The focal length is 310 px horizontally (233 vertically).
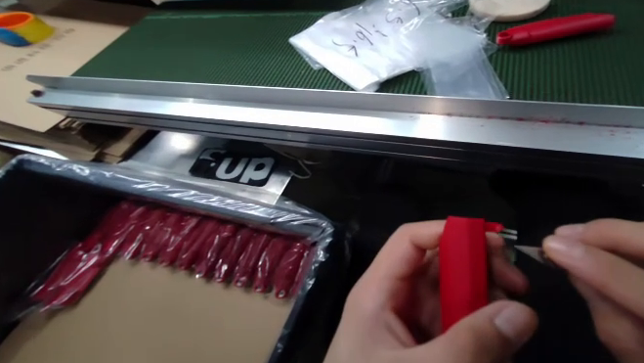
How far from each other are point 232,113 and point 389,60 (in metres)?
0.219

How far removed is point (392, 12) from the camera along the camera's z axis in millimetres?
350

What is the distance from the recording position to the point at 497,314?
0.125 metres

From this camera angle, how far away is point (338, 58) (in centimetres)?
36.4

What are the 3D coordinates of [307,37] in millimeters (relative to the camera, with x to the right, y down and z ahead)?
(-26, -262, 400)

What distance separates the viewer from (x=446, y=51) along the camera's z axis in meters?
0.314

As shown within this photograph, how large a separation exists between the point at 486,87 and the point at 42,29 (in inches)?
40.75

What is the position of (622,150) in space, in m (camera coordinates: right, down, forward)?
(0.248, -0.027, 0.213)

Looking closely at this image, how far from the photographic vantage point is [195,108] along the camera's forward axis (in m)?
0.450

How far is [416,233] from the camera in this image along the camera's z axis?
0.511ft

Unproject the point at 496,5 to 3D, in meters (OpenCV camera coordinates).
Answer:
(0.210, -0.285, 0.298)

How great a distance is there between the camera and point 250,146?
67.7cm

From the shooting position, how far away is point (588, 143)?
224mm

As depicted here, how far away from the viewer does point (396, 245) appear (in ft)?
0.522
